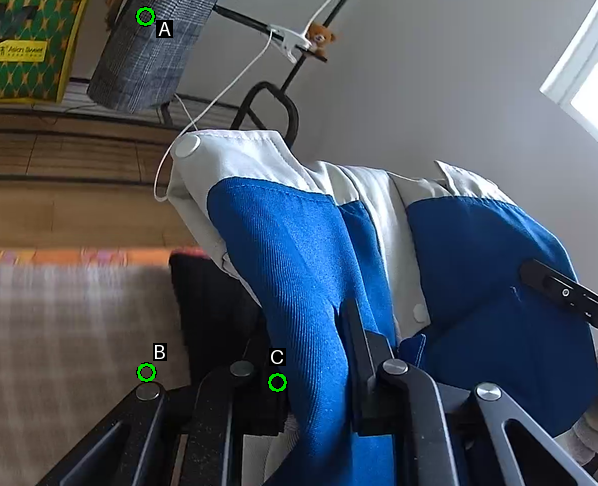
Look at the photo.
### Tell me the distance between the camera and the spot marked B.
0.220 m

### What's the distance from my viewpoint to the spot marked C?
0.079 m

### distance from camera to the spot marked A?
0.342 m

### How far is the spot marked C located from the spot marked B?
0.200 m

